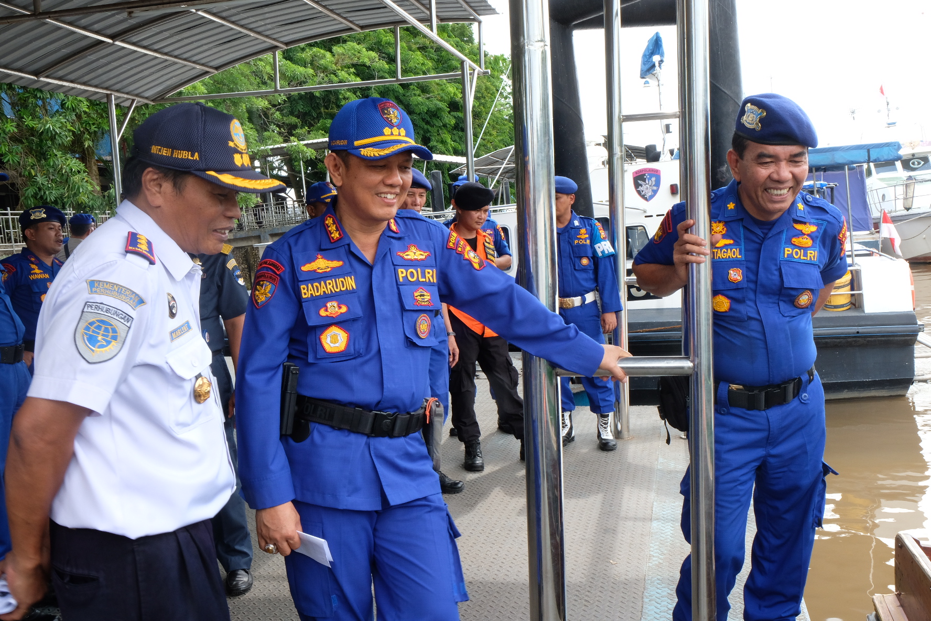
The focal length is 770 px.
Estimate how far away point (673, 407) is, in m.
2.652
